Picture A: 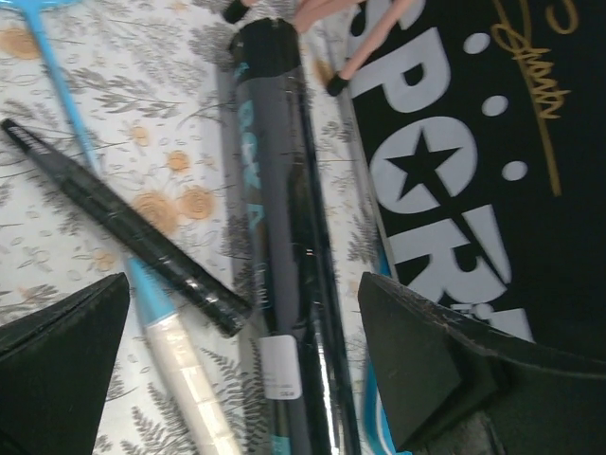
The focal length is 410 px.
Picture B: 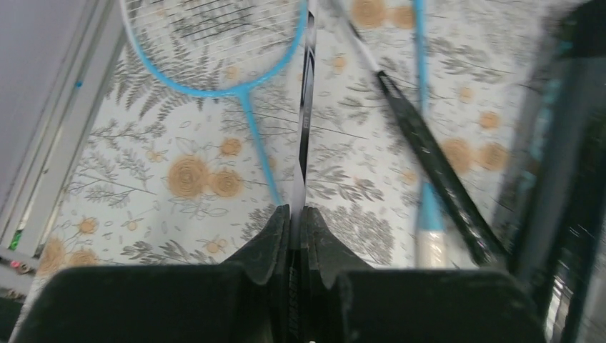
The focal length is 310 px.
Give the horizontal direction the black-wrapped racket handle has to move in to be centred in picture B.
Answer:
left
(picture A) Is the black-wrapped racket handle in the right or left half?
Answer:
left
